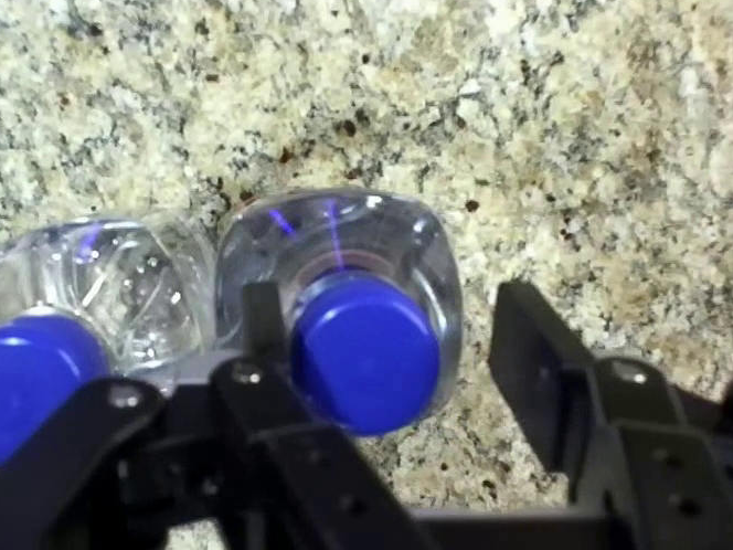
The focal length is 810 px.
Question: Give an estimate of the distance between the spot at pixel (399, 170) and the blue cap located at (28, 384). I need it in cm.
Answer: My estimate is 21.2 centimeters.

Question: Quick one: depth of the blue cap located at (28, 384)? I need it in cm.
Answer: It's roughly 15.0 centimeters from the lens.

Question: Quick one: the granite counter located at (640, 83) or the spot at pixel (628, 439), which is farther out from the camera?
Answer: The farther one is the granite counter located at (640, 83).

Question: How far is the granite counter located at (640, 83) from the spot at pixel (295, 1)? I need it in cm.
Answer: That's roughly 14.3 centimeters.

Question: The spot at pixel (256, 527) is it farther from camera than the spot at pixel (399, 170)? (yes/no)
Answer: No

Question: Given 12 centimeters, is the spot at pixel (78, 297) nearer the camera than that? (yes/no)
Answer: No

